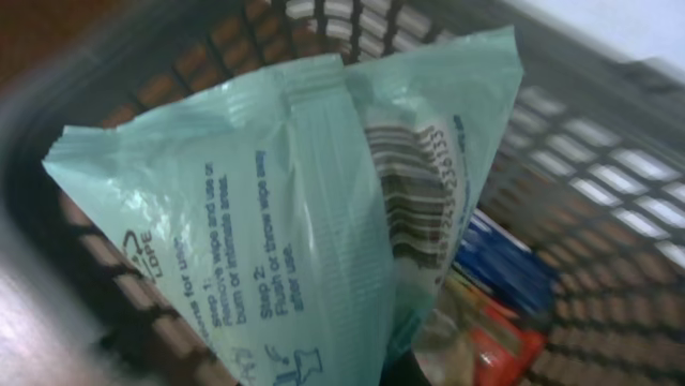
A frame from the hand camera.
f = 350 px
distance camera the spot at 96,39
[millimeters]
223 millimeters

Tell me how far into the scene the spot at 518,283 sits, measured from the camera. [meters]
0.320 meters

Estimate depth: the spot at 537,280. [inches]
12.6 inches

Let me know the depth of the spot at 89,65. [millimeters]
219 millimeters

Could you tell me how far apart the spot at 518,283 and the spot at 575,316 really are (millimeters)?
76 millimeters

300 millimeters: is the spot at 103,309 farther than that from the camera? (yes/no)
no

